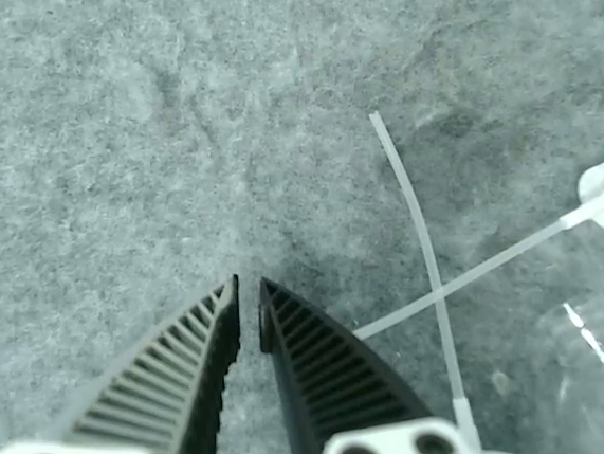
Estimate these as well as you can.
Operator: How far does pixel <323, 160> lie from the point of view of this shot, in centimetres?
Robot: 15.9 cm
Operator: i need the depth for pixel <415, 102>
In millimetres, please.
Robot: 162 mm
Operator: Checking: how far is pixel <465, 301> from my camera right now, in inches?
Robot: 5.8 in
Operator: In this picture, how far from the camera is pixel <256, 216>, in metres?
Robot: 0.156 m
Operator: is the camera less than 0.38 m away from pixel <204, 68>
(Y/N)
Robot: Y
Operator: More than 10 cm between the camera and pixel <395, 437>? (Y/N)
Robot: N
